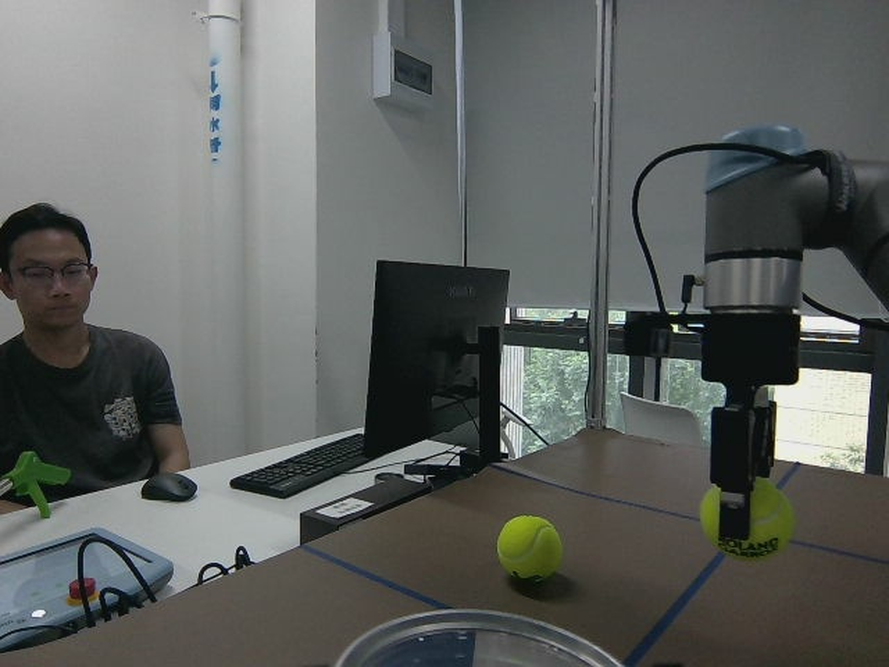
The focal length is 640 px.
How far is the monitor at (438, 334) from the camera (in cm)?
119.4
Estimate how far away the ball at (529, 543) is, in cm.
63.0
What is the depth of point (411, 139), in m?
2.770
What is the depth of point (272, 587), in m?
0.665
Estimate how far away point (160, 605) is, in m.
0.623
